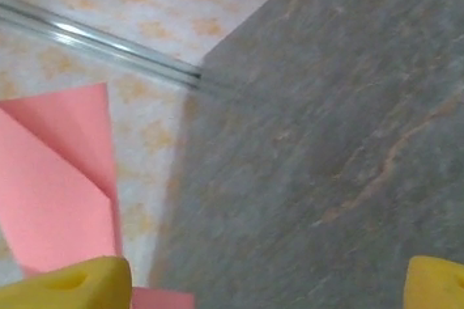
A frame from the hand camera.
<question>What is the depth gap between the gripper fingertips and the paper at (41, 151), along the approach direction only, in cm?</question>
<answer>approximately 13.6 centimeters</answer>
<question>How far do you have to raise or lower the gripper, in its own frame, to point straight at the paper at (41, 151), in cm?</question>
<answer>6.0 centimeters down</answer>
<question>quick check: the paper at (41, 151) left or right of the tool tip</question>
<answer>left</answer>
